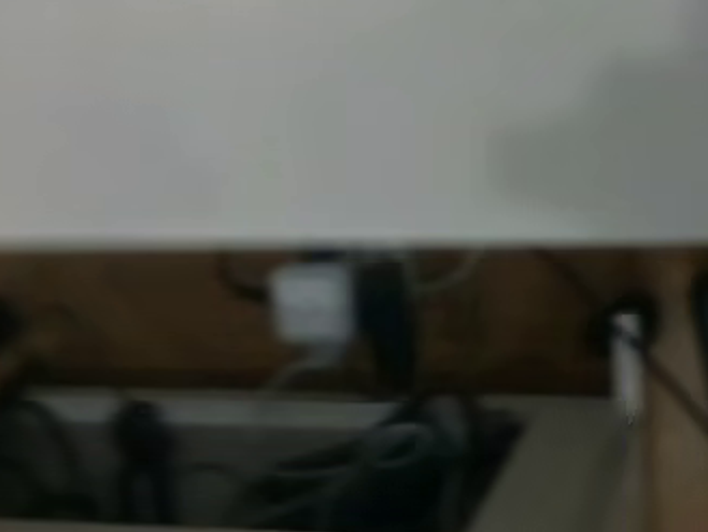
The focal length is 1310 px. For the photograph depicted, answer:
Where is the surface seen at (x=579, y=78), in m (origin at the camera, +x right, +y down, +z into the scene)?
(0.076, -0.063, 0.439)

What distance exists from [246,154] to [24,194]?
0.094m

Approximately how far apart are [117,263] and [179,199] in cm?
24.0

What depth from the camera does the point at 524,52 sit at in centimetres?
44.3

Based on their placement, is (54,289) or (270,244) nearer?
(270,244)

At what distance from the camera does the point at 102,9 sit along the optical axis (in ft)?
1.616

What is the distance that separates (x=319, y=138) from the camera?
0.476 metres

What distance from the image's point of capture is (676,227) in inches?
17.31

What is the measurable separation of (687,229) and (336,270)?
0.204 meters

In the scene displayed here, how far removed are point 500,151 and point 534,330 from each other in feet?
0.758

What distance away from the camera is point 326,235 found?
0.485 m

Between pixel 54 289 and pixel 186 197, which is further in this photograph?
pixel 54 289

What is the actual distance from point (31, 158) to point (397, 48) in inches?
6.01

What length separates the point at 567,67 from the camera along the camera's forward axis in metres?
0.439

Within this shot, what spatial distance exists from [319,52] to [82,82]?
0.094 meters

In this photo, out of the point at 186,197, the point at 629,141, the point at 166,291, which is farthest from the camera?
the point at 166,291

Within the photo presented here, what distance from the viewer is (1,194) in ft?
1.728

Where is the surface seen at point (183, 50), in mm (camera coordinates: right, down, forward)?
(-61, -78, 486)

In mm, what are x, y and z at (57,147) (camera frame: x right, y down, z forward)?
(-111, -45, 513)

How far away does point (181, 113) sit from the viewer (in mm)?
492

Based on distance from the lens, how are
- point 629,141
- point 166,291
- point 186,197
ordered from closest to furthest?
point 629,141, point 186,197, point 166,291

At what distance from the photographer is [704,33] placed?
0.421 metres

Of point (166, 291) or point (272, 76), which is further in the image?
point (166, 291)
